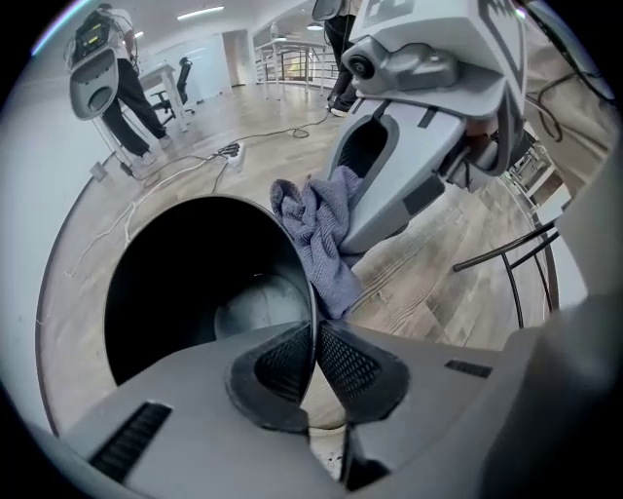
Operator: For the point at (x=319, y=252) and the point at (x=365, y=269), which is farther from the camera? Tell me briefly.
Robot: It's the point at (x=365, y=269).
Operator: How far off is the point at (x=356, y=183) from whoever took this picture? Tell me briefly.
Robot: Approximately 87 mm.
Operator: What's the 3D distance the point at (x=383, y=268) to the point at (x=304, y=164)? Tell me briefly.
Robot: Approximately 525 mm.
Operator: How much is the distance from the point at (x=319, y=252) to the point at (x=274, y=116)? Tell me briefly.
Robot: They're about 1445 mm apart.
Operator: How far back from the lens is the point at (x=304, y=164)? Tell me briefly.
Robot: Roughly 587 mm from the viewpoint.
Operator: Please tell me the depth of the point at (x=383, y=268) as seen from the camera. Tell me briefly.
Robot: Estimated at 365 mm.
